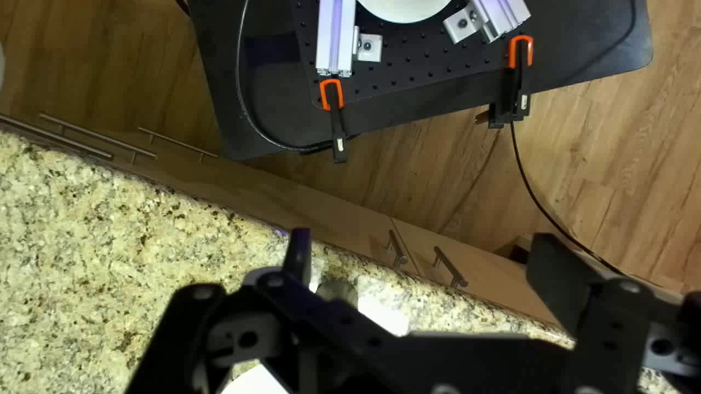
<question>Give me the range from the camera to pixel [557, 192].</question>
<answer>Pixel [557, 192] sits about 1.35 meters away.</answer>
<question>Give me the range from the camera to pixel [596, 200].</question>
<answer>Pixel [596, 200] sits about 1.35 meters away.</answer>
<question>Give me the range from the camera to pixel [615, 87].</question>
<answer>Pixel [615, 87] sits about 1.30 meters away.</answer>
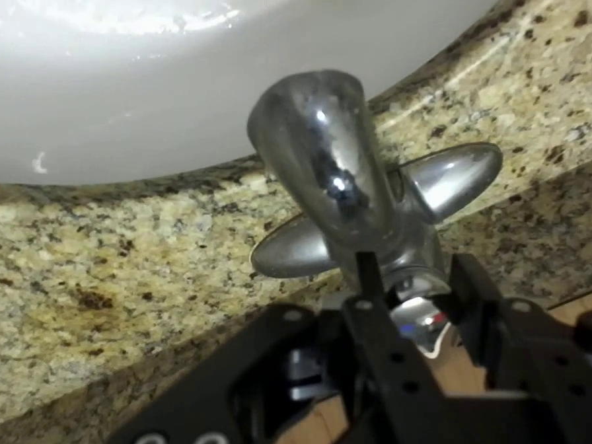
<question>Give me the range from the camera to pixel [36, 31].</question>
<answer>Pixel [36, 31] sits about 0.22 meters away.</answer>
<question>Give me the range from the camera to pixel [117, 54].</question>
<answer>Pixel [117, 54] sits about 0.23 meters away.</answer>
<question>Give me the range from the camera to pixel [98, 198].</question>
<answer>Pixel [98, 198] sits about 0.26 meters away.</answer>
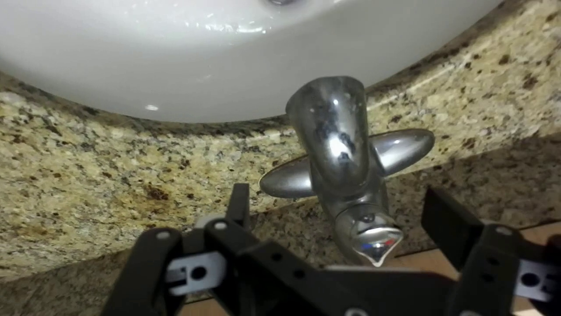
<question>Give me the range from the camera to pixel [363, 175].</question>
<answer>Pixel [363, 175] sits about 0.19 meters away.</answer>
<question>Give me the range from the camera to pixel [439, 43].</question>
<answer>Pixel [439, 43] sits about 0.23 meters away.</answer>
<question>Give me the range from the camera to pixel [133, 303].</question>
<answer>Pixel [133, 303] sits about 0.08 meters away.</answer>
